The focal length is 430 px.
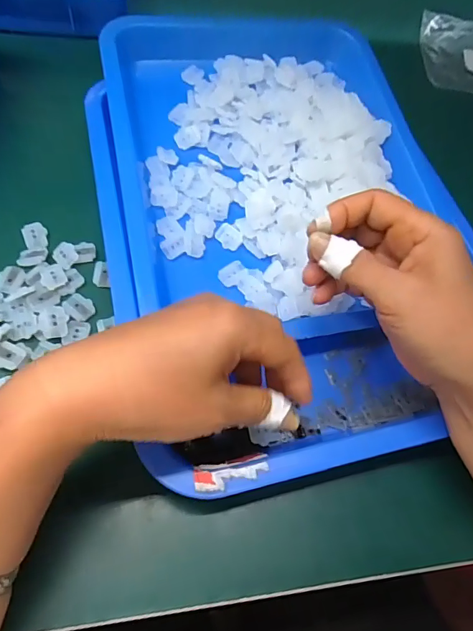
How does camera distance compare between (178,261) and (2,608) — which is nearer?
(2,608)

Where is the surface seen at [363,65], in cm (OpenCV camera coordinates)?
(12.9, -25.4, 43.6)

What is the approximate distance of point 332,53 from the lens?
0.462m

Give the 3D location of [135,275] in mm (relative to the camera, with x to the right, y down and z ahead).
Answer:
(-69, -27, 296)

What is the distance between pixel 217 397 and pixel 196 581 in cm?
12.4

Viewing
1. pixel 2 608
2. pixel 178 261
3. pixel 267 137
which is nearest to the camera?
pixel 2 608

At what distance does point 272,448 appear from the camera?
0.283 meters

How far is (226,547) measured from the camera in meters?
0.255

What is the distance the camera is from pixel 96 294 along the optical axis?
32.5 cm

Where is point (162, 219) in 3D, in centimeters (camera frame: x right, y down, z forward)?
(-6.0, -7.8, 34.6)

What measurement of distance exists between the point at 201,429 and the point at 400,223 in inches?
6.04

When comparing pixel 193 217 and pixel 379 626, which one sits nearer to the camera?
pixel 193 217

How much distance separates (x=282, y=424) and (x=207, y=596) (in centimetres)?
10.8

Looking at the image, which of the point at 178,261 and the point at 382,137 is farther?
the point at 382,137

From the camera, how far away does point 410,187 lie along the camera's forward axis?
0.380 metres

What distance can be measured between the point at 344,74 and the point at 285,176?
0.179m

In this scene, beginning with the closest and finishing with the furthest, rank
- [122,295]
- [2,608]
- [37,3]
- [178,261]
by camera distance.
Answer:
[2,608] < [122,295] < [178,261] < [37,3]

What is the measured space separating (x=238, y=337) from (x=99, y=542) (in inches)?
5.97

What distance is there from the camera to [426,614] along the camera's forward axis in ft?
1.563

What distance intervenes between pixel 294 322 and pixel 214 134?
0.632 feet

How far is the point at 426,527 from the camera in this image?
0.865 ft

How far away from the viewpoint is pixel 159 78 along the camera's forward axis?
1.355 feet

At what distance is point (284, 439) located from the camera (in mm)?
287
